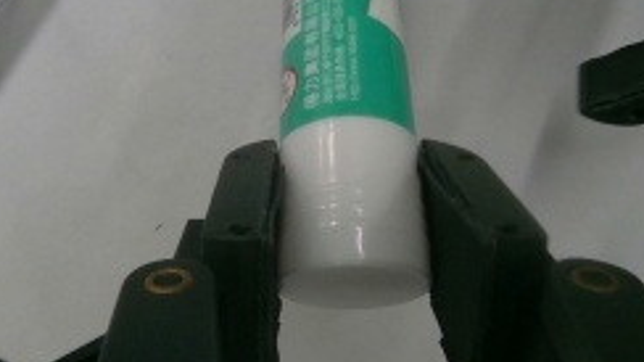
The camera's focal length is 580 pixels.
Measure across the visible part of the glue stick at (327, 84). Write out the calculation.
Actual size ≈ 2.0 cm
Opposite edges: (283, 84), (407, 84)
Apparent size = 407 − 283 = 124 px
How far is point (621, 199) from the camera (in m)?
0.169
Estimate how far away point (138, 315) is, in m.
0.063
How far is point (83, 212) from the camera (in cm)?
16.1
